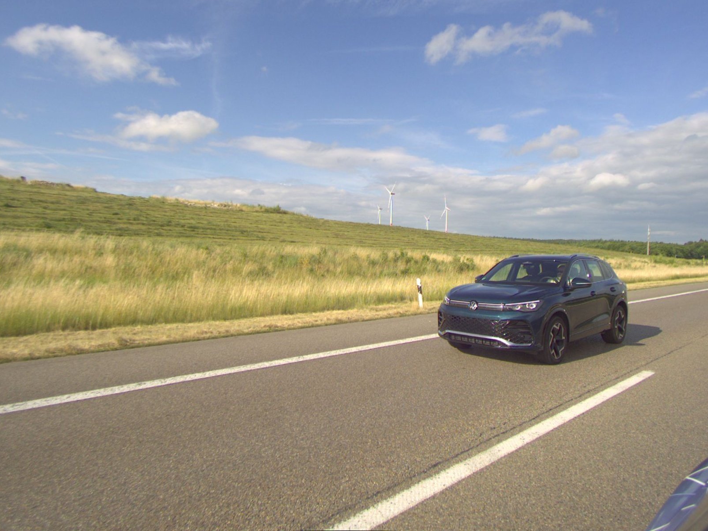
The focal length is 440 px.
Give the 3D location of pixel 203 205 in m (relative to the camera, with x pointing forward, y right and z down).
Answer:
(76.33, -26.34, -10.08)

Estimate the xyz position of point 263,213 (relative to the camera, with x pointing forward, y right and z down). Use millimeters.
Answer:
(76888, -15831, -8754)

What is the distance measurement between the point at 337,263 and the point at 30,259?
1912 centimetres

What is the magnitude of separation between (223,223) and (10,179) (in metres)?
35.9

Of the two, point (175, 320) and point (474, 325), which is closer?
point (474, 325)

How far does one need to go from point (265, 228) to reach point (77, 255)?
31.7 m

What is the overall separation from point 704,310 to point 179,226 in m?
41.4

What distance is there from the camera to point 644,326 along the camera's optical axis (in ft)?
33.7

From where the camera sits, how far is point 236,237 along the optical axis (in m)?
43.4

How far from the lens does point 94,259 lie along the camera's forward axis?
23182 mm

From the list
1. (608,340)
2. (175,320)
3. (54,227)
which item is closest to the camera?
(608,340)

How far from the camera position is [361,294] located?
1642cm

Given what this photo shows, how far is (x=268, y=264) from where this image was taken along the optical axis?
29921 mm

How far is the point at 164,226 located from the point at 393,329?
38.2m

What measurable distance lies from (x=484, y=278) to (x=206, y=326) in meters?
6.62

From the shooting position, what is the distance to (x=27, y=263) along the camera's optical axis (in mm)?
20039

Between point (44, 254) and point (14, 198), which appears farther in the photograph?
point (14, 198)

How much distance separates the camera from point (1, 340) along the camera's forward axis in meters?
8.73

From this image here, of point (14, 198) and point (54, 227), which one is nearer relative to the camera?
point (54, 227)

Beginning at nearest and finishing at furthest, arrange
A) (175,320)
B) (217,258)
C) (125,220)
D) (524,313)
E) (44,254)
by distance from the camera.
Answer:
(524,313), (175,320), (44,254), (217,258), (125,220)

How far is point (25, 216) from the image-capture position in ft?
115

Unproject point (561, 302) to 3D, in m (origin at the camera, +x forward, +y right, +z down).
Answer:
(6.68, 3.13, 0.53)

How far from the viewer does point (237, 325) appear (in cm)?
1096
